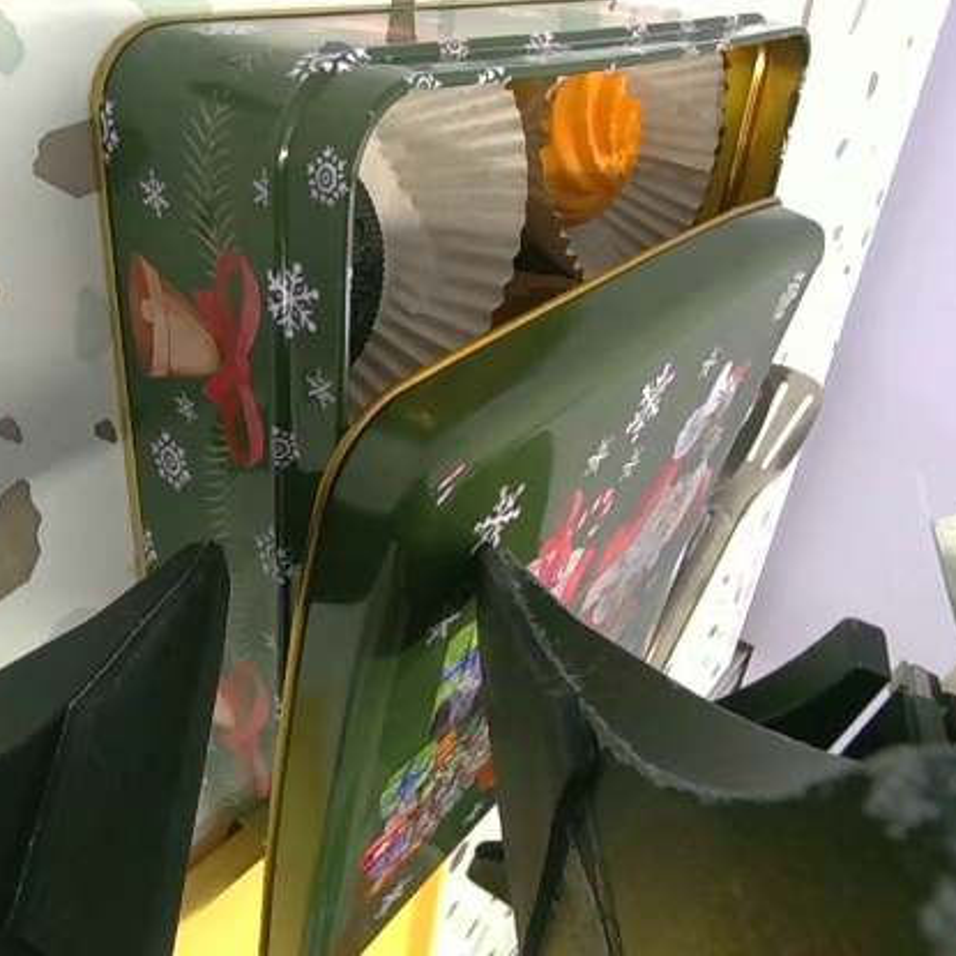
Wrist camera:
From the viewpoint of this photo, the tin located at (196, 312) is 14 cm away.
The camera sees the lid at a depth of 18 cm.
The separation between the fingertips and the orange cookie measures 12 cm.
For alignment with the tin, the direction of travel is left.
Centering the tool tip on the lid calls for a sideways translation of 4 cm right.
